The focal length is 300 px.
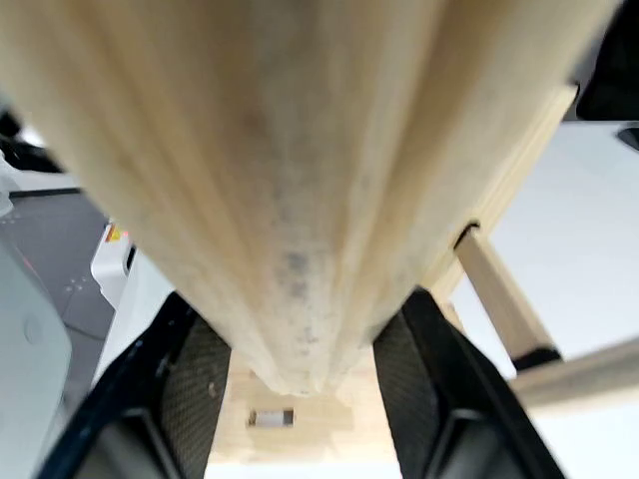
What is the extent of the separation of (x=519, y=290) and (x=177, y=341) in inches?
7.67

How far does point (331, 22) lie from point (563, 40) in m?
0.03

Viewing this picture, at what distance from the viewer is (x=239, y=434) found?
0.23 metres

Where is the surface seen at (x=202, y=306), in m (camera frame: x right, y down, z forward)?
(-0.023, 0.011, 0.064)

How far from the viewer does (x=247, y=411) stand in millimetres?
241

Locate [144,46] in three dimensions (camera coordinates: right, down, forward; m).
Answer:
(-0.017, -0.021, 0.030)

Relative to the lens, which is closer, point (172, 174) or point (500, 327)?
point (172, 174)

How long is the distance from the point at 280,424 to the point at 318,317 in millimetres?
212

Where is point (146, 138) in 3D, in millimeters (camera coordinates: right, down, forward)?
(-20, -14, 36)

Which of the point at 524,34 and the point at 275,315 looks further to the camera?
the point at 275,315

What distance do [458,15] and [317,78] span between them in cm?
1.6

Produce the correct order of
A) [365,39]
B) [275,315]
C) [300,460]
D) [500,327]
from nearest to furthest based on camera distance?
[365,39], [275,315], [500,327], [300,460]

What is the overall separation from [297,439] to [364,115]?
249 millimetres

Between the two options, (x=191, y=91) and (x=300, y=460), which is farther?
(x=300, y=460)

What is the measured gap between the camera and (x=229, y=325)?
6.9 cm

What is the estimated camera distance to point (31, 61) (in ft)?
0.10

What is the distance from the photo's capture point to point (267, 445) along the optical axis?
0.743ft

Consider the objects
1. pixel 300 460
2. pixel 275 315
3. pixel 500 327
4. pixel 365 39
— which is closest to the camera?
pixel 365 39

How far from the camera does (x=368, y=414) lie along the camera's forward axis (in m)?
0.24

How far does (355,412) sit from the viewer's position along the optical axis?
0.24 metres

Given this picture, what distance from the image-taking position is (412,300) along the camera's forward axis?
7.0 cm

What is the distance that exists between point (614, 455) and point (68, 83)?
389 millimetres

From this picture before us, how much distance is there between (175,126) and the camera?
0.116ft
